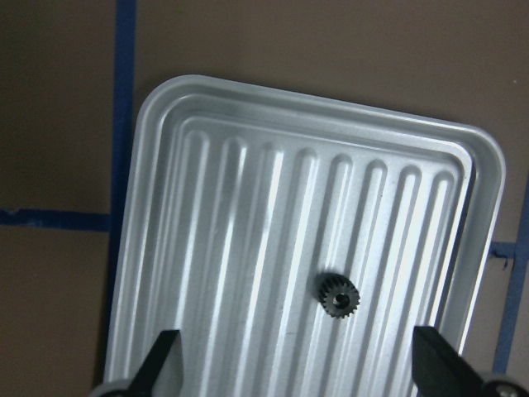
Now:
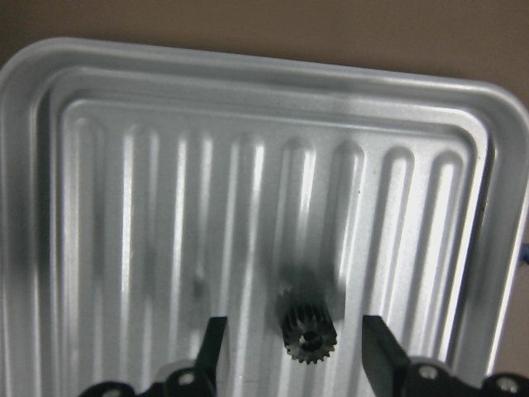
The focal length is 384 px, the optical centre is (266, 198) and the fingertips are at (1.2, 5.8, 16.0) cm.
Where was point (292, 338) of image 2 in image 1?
[328, 298]
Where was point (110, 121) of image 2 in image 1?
[214, 133]
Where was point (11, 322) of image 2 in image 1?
[127, 262]
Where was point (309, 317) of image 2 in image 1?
[342, 283]
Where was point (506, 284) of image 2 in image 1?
[479, 270]
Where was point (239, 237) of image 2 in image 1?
[294, 223]
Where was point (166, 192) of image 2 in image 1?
[247, 186]
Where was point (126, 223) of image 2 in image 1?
[216, 207]
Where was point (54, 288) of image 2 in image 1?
[156, 251]
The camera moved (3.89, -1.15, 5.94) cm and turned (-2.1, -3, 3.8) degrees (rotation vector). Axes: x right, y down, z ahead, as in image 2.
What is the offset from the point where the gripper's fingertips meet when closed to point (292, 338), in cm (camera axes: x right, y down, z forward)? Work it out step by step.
Match in image 1: (328, 298)
Lens distortion: small
Corrected for the turn = (328, 298) rotated by (2.1, 3, -3.8) degrees = (354, 279)
Shift in x = 354 − 292 = 62 px
Pixels from centre = 354 − 266 = 88 px
Depth = (focal length × move right − pixels from centre × move ahead) / shift = (384 × 3.89 − 88 × 5.94) / 62 = (1493.76 − 522.72) / 62 = 971.04 / 62 = 15.7 cm
Right of the camera = (x − centre x) × depth / focal length = (292 − 266) × 15.7 / 384 = 1.1 cm
Down from the camera = (y − centre y) × depth / focal length = (338 − 198) × 15.7 / 384 = 5.7 cm
Offset = (right, down, depth) − fingertips = (1.1, 5.7, 15.7) − (1.2, 5.8, 16.0) = (-0.1, -0.1, -0.3) cm
If I closed now, would that point be between the fingertips? yes
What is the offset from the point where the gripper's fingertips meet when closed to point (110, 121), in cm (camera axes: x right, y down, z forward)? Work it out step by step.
Match in image 1: (214, 133)
Lens distortion: small
Corrected for the turn = (214, 133) rotated by (2.1, 3, -3.8) degrees = (229, 122)
Shift in x = 229 − 110 = 119 px
Pixels from centre = 229 − 266 = -37 px
Depth = (focal length × move right − pixels from centre × move ahead) / shift = (384 × 3.89 − (-37) × 5.94) / 119 = (1493.76 − (-219.78)) / 119 = 1713.54 / 119 = 14.4 cm
Right of the camera = (x − centre x) × depth / focal length = (110 − 266) × 14.4 / 384 = -5.9 cm
Down from the camera = (y − centre y) × depth / focal length = (121 − 198) × 14.4 / 384 = -2.9 cm
Offset = (right, down, depth) − fingertips = (-5.9, -2.9, 14.4) − (1.2, 5.8, 16.0) = (-7.1, -8.7, -1.6) cm
If I closed now, would that point be between the fingertips? no
